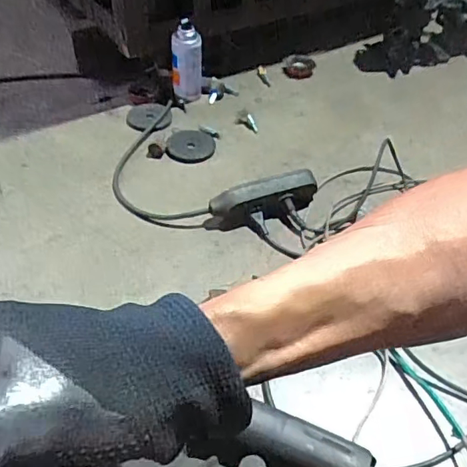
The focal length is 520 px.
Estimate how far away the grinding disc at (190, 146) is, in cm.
99.6
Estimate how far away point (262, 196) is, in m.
0.839
